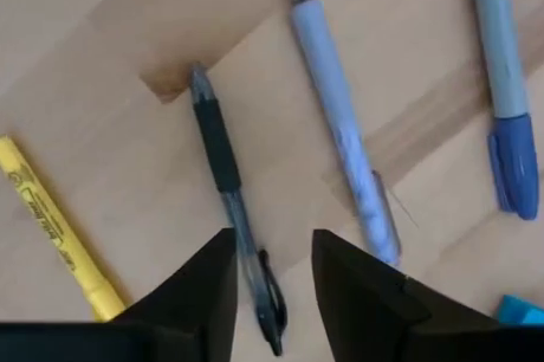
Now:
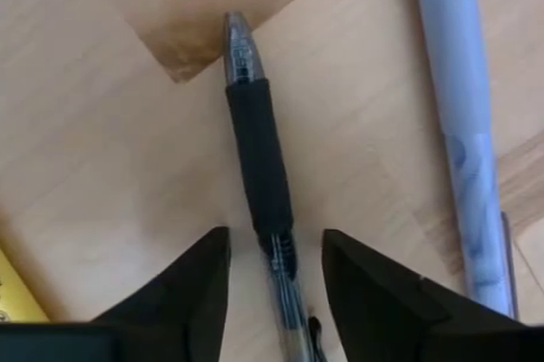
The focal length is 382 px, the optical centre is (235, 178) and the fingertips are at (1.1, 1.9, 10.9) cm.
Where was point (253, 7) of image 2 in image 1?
[207, 55]
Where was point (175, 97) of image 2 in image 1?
[163, 113]
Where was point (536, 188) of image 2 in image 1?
[400, 153]
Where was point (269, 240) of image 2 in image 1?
[226, 196]
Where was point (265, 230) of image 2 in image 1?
[224, 191]
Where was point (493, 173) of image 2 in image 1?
[361, 149]
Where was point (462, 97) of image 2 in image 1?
[335, 104]
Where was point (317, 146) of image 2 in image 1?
[253, 135]
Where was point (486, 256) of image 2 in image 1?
[366, 198]
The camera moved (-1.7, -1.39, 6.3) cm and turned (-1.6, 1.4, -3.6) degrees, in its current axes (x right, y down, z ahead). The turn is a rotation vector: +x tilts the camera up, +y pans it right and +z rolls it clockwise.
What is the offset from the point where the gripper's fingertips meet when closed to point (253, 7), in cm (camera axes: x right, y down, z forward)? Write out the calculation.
Same point in image 1: (207, 55)
Lens distortion: small
Without the rotation = (207, 55) rotated by (1.6, -1.4, 3.6) degrees = (206, 41)
Parallax in x = 206 - 253 = -47 px
Pixels from centre = 206 - 235 = -29 px
Depth = (focal length × move right - pixels from centre × move ahead) / parallax = (382 × (-1.7) - (-29) × 6.3) / (-47) = (-649.4 - (-182.7)) / (-47) = -466.7 / (-47) = 9.9 cm
Right of the camera = (x - centre x) × depth / focal length = (253 - 235) × 9.9 / 382 = 0.5 cm
Down from the camera = (y - centre y) × depth / focal length = (7 - 178) × 9.9 / 382 = -4.4 cm
From the fingertips = (right, down, depth) - fingertips = (0.5, -4.4, 9.9) - (1.1, 1.9, 10.9) = (-0.6, -6.3, -1.0) cm
Between the fingers? no
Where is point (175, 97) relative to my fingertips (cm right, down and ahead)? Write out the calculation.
Same point in image 1: (163, 113)
Lens distortion: small, but the shift is too small to rely on once the turn is undone
Estimated depth ≈ 9.7 cm
Right of the camera = (x - centre x) × depth / focal length = (175 - 235) × 9.7 / 382 = -1.5 cm
Down from the camera = (y - centre y) × depth / focal length = (97 - 178) × 9.7 / 382 = -2.1 cm
From the fingertips = (right, down, depth) - fingertips = (-1.5, -2.1, 9.7) - (1.1, 1.9, 10.9) = (-2.6, -4.0, -1.2) cm
Between the fingers? no
